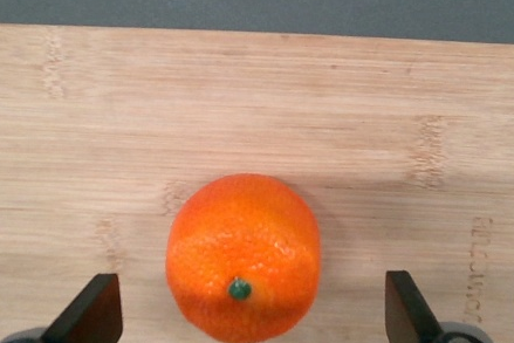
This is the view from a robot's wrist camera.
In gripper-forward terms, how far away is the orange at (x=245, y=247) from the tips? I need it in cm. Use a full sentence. Moving straight along its axis, the tool tip reaches the level of the orange at (x=245, y=247) after 1.0cm.
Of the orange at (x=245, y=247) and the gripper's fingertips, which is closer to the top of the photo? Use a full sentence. The orange at (x=245, y=247) is nearer the top of the photo than the gripper's fingertips.
